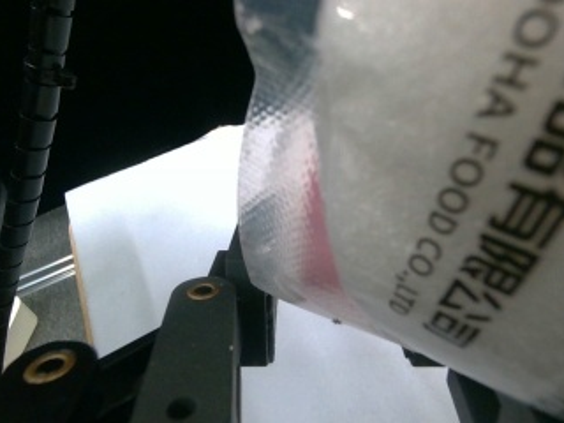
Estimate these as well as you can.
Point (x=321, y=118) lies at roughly 6.3 cm from the camera.
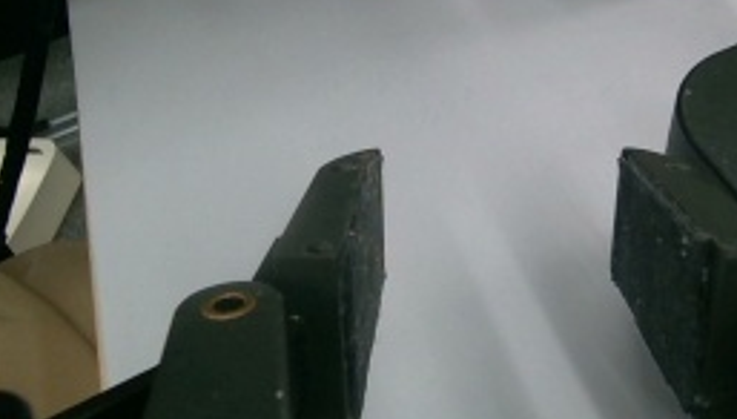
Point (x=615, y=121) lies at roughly 20.7 cm from the camera.
